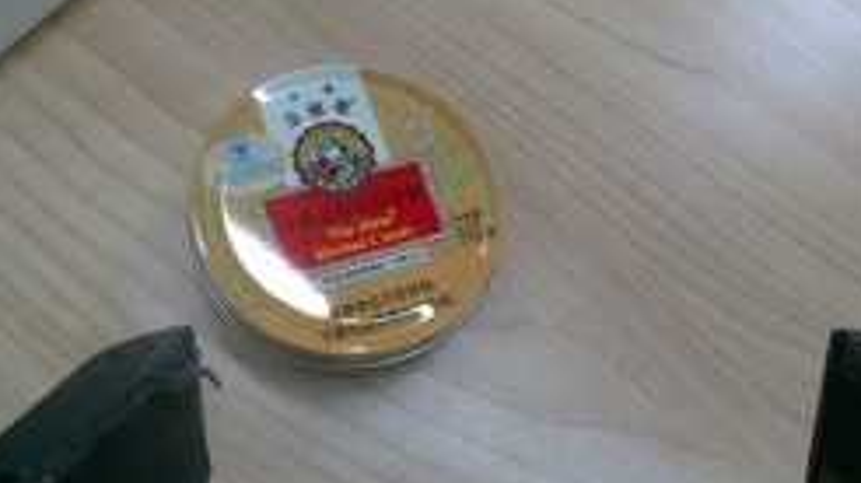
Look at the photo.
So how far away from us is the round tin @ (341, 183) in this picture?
16.8 centimetres
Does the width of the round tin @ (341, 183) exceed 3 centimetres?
yes
